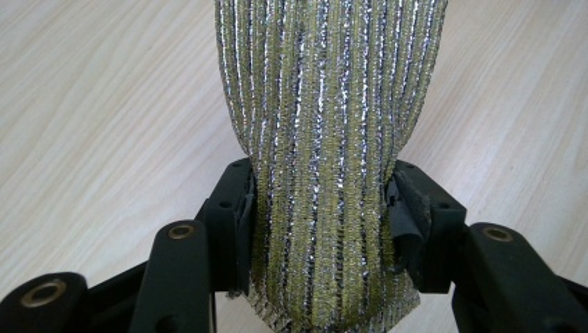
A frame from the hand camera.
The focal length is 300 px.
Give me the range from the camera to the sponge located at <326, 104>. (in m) 0.076 metres or so.
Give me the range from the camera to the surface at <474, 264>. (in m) 0.062 metres or so.
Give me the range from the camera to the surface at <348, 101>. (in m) 0.076 metres or so.
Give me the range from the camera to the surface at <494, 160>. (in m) 0.181 metres or so.
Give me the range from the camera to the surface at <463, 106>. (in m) 0.192 metres or so.
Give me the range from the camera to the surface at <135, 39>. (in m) 0.213 metres or so.
